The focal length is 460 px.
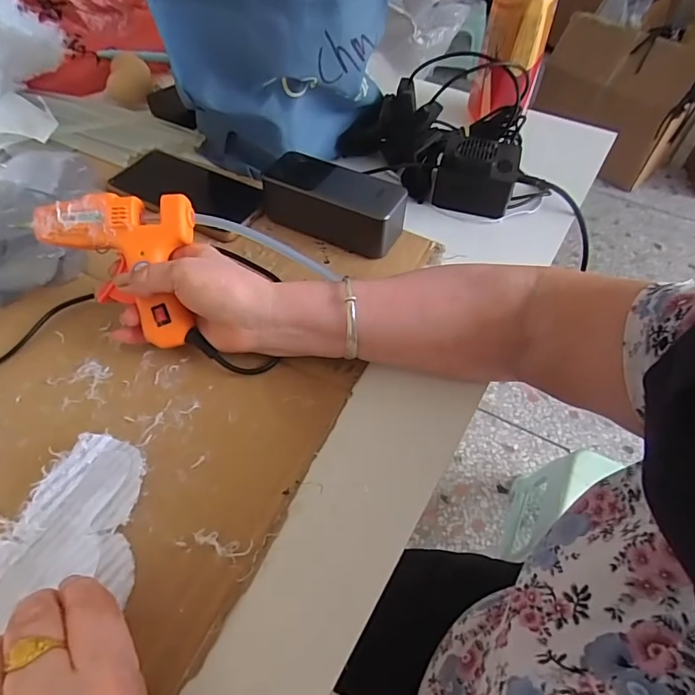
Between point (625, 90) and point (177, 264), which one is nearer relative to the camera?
point (177, 264)

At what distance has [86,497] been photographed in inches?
11.53

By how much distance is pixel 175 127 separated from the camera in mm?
561

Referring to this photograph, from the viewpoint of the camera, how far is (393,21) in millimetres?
597

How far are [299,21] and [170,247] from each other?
0.213m

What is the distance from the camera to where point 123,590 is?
0.856ft

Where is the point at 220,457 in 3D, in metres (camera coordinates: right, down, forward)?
(-0.086, 0.074, 0.313)

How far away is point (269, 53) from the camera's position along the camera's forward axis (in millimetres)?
405

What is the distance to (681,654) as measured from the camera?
0.598ft

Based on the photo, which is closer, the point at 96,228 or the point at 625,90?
the point at 96,228

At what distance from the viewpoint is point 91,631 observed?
0.190 meters

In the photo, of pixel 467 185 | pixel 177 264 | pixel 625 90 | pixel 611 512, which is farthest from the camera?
pixel 625 90

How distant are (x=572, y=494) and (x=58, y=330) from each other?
83.2 cm

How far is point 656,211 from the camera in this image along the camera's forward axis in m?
1.832

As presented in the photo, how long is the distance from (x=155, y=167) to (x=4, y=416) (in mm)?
301

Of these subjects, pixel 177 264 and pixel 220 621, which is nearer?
pixel 220 621

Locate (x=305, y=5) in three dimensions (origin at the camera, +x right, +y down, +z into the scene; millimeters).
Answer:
(-33, -268, 364)

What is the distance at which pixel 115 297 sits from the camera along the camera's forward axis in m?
0.350

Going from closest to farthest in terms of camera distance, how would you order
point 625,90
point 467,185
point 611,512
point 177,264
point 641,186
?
point 611,512 < point 177,264 < point 467,185 < point 625,90 < point 641,186

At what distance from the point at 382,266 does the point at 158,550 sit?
0.292 metres

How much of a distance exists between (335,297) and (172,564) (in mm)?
196

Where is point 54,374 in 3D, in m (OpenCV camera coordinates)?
(-0.222, 0.021, 0.352)

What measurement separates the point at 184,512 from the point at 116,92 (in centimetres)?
58.1
